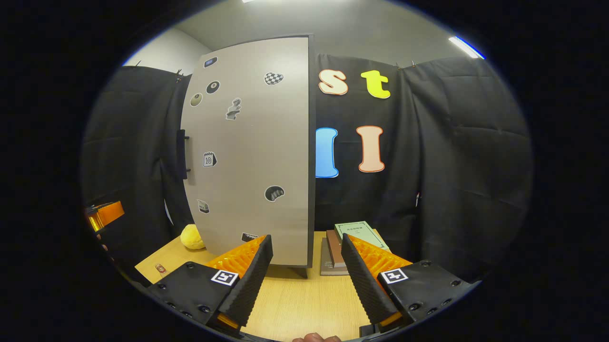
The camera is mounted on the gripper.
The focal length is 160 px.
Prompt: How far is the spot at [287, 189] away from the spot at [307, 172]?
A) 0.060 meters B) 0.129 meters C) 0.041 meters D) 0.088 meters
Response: A

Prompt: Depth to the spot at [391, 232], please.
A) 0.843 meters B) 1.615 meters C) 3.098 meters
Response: A

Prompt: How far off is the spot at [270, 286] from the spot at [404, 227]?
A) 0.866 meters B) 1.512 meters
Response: A

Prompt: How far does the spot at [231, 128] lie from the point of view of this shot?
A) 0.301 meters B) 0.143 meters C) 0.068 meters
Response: A

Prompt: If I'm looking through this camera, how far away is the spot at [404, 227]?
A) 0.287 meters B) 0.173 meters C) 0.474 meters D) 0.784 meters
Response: D

